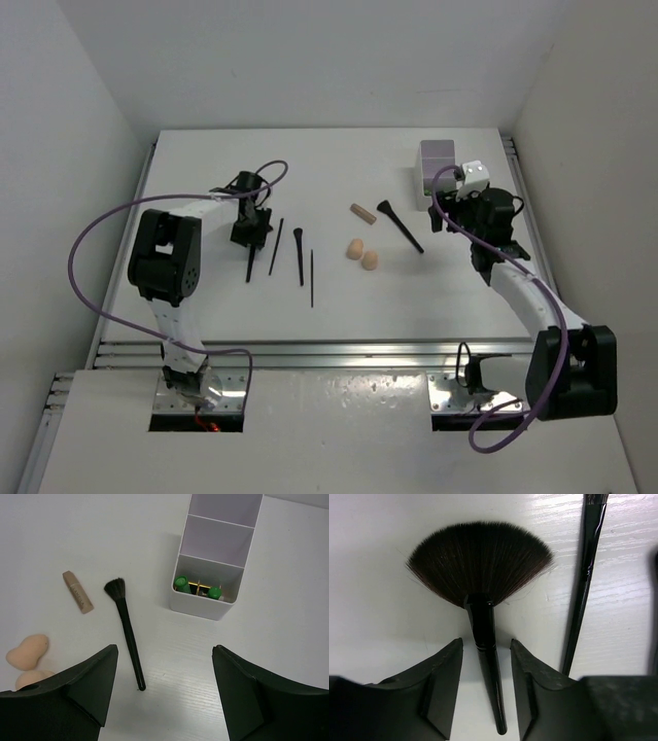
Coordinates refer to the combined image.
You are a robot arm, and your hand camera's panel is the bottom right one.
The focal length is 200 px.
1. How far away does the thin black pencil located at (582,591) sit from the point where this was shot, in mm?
122 millimetres or so.
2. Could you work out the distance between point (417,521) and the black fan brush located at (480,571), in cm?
Somewhere around 4.4 centimetres.
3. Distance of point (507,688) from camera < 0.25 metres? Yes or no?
yes
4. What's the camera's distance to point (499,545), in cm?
The camera is 10.8 centimetres from point (499,545).
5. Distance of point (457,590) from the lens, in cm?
The depth is 12.0 centimetres.
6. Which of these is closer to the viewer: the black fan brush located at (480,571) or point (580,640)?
The black fan brush located at (480,571) is closest.
